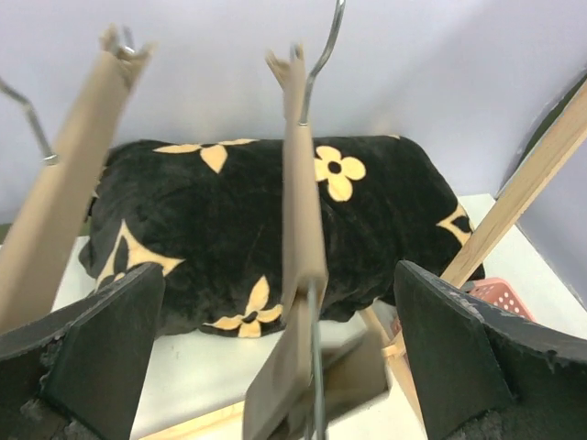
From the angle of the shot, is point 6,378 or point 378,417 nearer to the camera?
point 6,378

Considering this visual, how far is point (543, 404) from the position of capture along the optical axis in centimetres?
6.5

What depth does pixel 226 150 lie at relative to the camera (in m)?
0.610

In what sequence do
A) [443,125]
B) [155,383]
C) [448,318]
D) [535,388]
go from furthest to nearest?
[443,125], [155,383], [448,318], [535,388]

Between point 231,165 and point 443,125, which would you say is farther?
point 443,125

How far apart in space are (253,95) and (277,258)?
28.2cm

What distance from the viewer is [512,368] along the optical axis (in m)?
0.074

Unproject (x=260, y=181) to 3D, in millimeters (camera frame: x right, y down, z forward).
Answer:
(-47, -54, 565)

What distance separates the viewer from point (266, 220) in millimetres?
544

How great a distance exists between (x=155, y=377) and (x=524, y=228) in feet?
2.892

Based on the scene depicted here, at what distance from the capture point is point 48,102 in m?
0.562

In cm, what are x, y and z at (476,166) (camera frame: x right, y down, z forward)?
(42.3, -12.5, 92.6)

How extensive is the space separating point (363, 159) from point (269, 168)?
162mm

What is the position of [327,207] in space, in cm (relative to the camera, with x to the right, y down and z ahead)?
(4.9, -1.8, 57.4)

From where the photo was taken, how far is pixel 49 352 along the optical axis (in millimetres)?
82

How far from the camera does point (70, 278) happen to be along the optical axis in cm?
63.8

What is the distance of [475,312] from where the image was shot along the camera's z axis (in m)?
0.096

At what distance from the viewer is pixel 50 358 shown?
0.082 m

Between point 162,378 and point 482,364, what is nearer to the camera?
point 482,364

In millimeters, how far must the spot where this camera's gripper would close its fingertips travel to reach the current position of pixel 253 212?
399

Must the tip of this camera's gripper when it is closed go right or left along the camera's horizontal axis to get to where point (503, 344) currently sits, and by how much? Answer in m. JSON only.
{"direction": "right", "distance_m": 0.047}

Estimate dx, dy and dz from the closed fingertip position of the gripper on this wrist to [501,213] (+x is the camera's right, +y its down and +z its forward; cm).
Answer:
(20.9, -2.6, 24.2)

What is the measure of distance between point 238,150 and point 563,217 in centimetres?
73.0

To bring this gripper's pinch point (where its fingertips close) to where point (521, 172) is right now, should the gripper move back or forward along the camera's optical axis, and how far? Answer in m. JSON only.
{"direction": "forward", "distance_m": 0.216}

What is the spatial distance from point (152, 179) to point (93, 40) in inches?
7.77

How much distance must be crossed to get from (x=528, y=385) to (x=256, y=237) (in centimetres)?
47.5

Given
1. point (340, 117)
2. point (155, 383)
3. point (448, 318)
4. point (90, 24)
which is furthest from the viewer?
point (340, 117)
